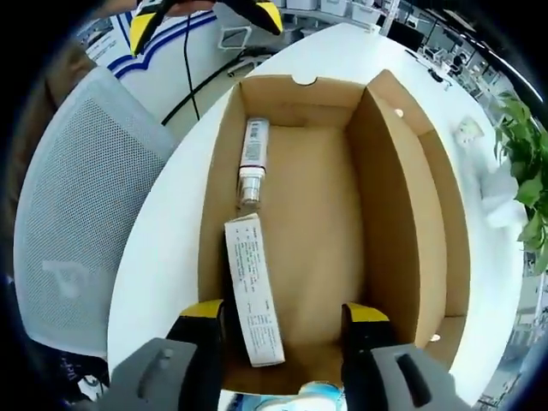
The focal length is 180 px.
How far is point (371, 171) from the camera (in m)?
0.18
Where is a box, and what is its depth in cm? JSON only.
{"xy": [362, 211], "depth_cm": 19.9}
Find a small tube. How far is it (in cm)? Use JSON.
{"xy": [255, 141], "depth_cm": 19.4}
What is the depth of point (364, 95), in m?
0.16
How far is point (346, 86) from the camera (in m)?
0.16
